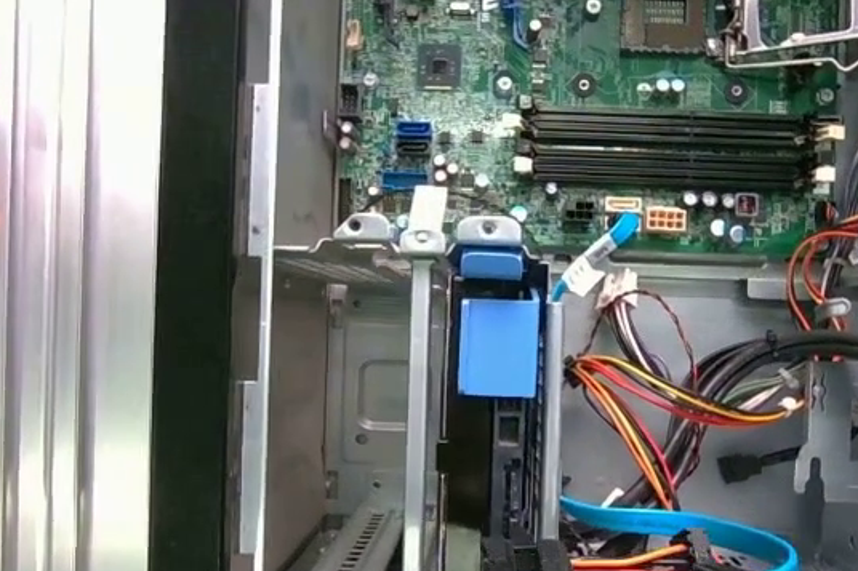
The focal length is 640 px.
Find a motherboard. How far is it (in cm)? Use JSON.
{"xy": [543, 75], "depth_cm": 31.1}
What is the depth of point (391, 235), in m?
0.170
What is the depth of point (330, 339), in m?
0.325
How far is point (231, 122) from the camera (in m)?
0.155
